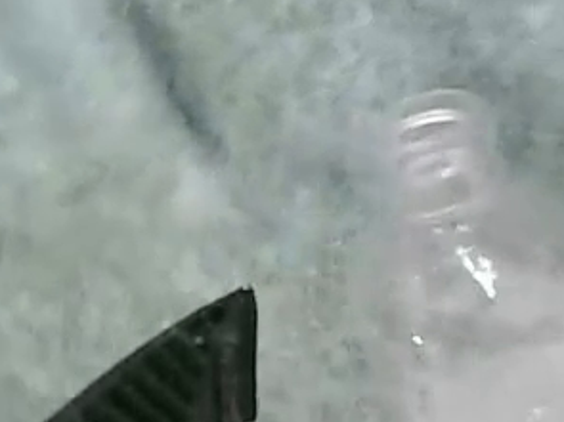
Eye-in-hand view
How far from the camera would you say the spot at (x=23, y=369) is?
7.4in

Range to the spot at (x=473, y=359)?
6.8in

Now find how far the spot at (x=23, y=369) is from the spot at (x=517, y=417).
4.1in

